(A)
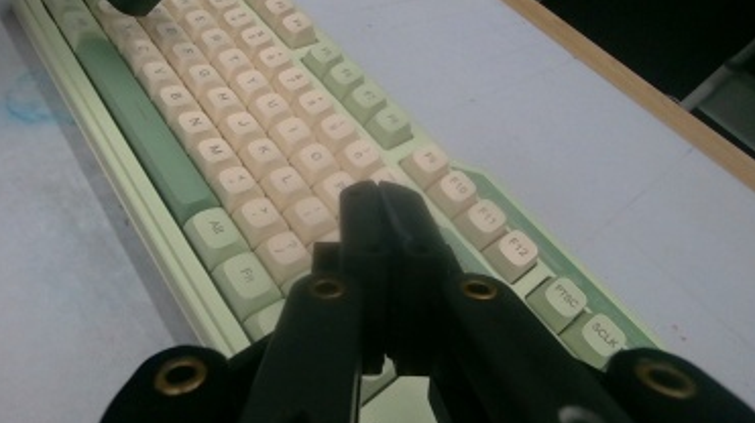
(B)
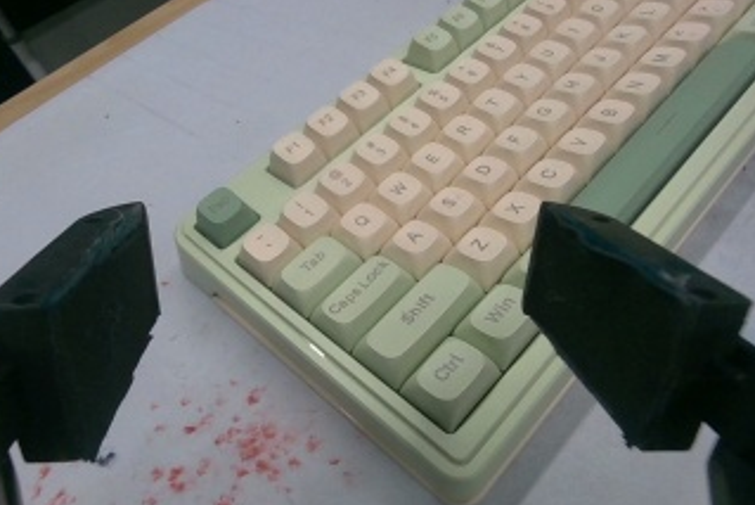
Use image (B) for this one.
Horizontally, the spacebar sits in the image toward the right.
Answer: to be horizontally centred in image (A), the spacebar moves right.
